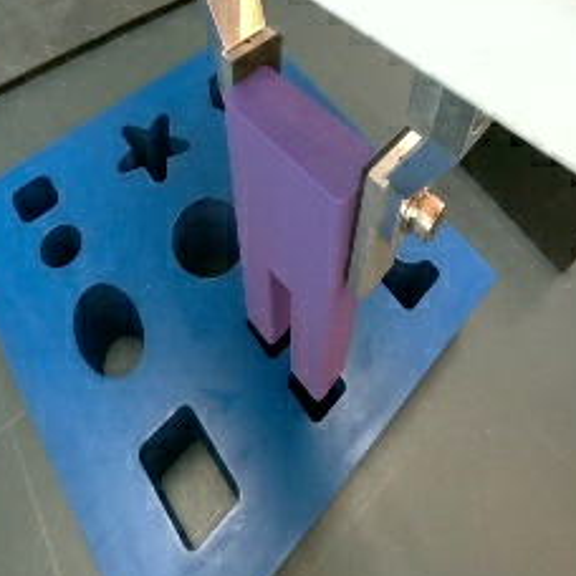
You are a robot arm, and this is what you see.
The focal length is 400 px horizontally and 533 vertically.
<question>Need the farther of pixel (448, 509) and pixel (509, 188) from the camera.</question>
<answer>Pixel (509, 188).</answer>
<question>Need the farther of pixel (155, 168) and pixel (13, 526) from the camera.</question>
<answer>Pixel (155, 168).</answer>
<question>Need the farther of pixel (559, 175) and pixel (82, 66) from the camera.</question>
<answer>Pixel (82, 66).</answer>
<question>How far away from the viewer does pixel (44, 205) sit?</question>
<answer>24.7 cm.</answer>
<question>Judging from the image, how far is pixel (559, 175) from pixel (44, 205)?</question>
<answer>34.5 cm.</answer>
